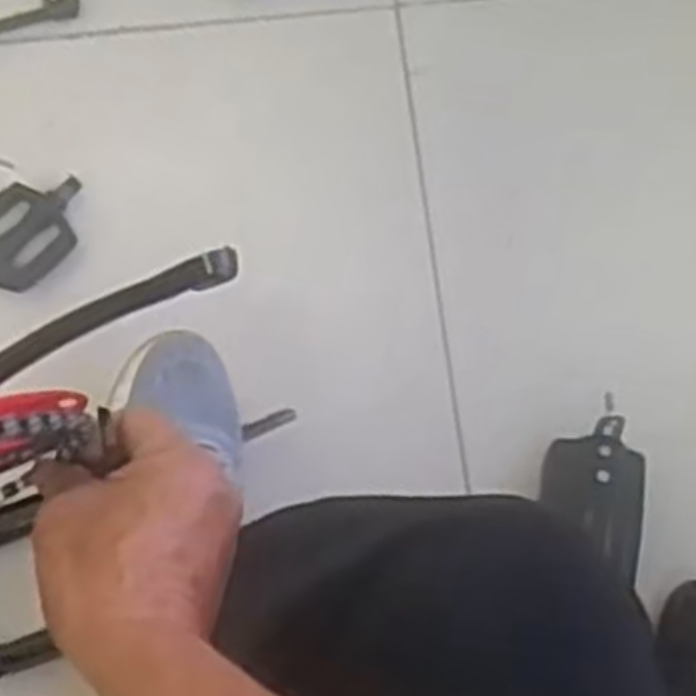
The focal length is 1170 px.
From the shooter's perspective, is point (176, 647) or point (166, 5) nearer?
point (176, 647)

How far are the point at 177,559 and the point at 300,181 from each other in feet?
2.007

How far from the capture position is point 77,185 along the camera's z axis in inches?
39.94

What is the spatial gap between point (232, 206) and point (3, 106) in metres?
0.234

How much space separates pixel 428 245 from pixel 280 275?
0.126m

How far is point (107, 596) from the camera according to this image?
16.73 inches

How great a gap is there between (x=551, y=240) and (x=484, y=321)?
0.288 feet

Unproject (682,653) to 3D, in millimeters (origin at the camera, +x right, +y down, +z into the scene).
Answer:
(248, 227, 874)

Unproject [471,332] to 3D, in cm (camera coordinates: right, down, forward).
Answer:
(10.4, -1.3, 99.5)

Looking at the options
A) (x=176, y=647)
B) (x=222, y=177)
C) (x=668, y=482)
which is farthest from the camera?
(x=222, y=177)

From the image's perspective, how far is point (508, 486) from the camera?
3.019 feet

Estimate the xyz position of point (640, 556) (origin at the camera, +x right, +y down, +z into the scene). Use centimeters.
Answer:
(22.4, 16.0, 90.6)

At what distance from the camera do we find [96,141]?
1.048 meters

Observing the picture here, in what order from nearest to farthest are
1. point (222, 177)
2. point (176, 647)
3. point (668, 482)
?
point (176, 647) → point (668, 482) → point (222, 177)

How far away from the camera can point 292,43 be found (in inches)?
41.85

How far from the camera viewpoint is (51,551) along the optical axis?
0.444m

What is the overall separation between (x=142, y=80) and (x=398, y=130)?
23.9 centimetres

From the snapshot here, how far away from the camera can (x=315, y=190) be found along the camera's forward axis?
39.55 inches

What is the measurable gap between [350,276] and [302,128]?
164mm

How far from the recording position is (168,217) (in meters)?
1.014

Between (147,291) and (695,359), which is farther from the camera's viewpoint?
(695,359)

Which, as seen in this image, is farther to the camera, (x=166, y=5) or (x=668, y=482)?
(x=166, y=5)

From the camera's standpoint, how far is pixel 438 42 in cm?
105.7
